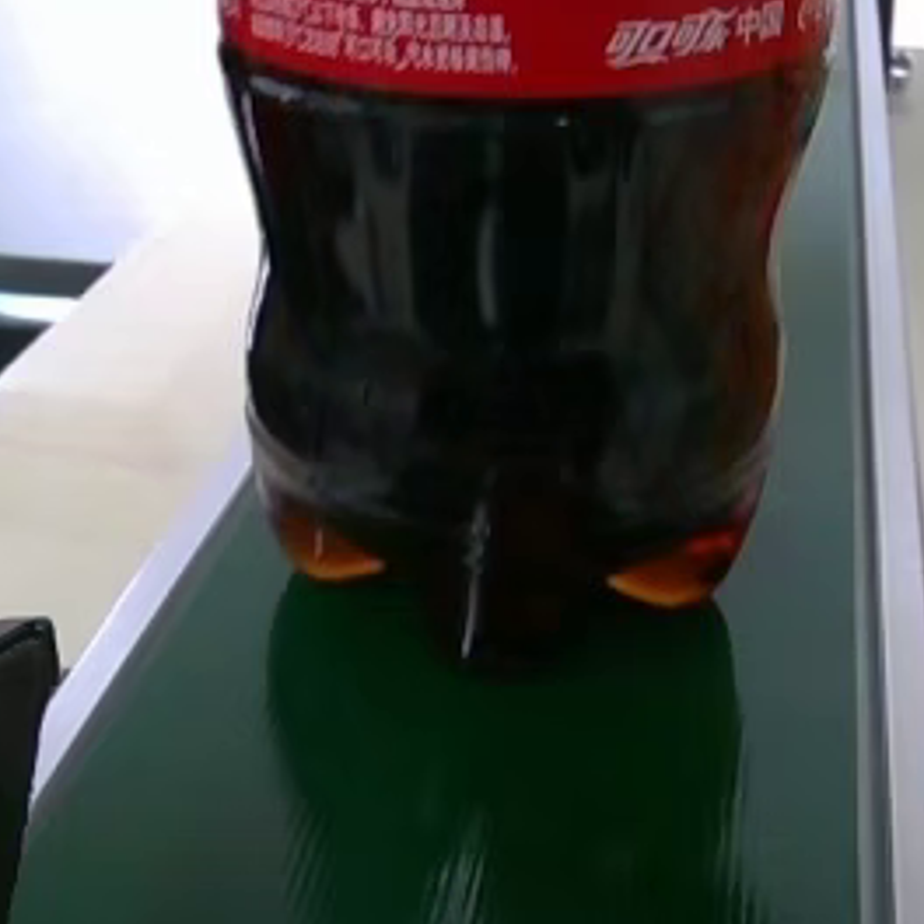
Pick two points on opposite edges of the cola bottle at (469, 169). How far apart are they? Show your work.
Real size ≈ 5.4 cm
Endpoints: (250, 169), (792, 169)
Size in pixels = 792 - 250 = 542 px
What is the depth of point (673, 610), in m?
0.16
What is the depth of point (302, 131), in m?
0.13
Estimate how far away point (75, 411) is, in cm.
36.2
